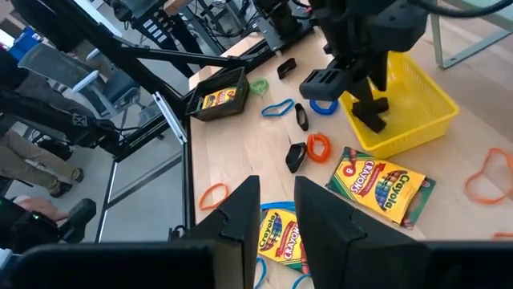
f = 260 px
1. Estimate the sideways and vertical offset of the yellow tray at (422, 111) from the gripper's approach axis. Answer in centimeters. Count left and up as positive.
(-23.1, -3.3)
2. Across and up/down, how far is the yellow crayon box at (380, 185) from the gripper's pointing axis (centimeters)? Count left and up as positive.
(-15.2, -11.4)
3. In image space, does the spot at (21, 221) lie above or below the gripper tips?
below
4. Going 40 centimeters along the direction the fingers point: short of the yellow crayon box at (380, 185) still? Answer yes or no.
no
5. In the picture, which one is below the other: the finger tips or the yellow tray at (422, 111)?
the finger tips
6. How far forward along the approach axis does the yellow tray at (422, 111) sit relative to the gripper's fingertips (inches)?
10.7
